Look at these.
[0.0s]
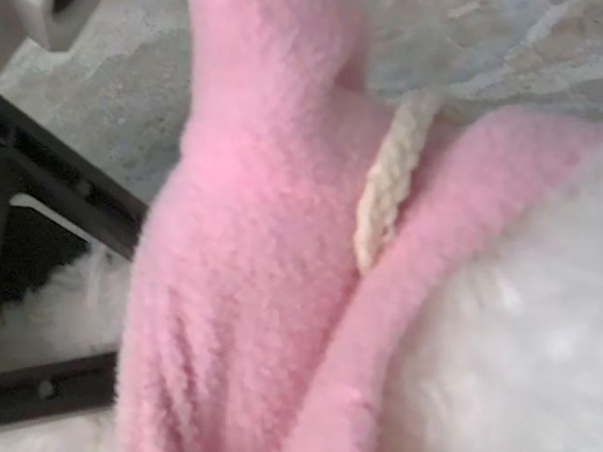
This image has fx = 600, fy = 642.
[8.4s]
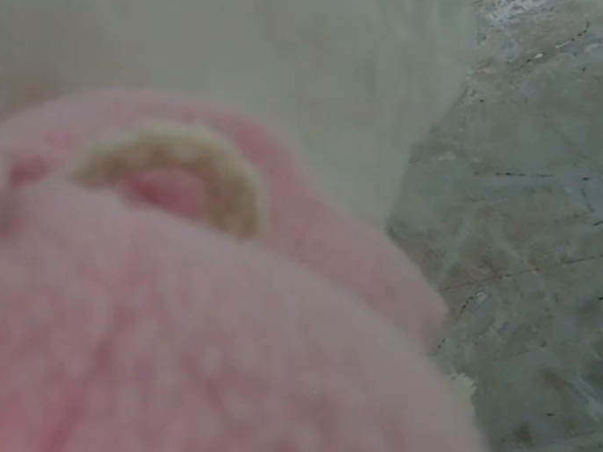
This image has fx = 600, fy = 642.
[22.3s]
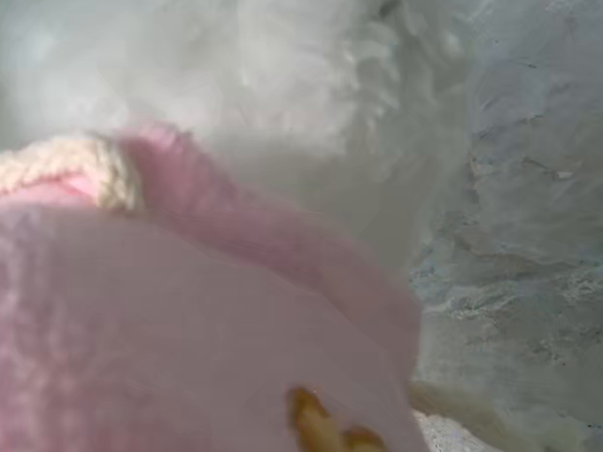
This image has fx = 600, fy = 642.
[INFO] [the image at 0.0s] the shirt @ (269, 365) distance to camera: 8.6 centimeters
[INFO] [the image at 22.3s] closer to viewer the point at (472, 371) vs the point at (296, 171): the point at (296, 171)
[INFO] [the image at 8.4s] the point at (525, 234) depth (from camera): 21.9 centimeters
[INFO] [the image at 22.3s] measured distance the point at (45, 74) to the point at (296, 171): 5.5 centimeters
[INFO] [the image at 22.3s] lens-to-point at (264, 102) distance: 12.5 centimeters
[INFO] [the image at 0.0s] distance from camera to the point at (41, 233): 12.4 centimeters
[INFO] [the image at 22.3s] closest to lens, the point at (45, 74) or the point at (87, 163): the point at (87, 163)
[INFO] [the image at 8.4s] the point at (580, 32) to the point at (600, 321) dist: 11.3 centimeters
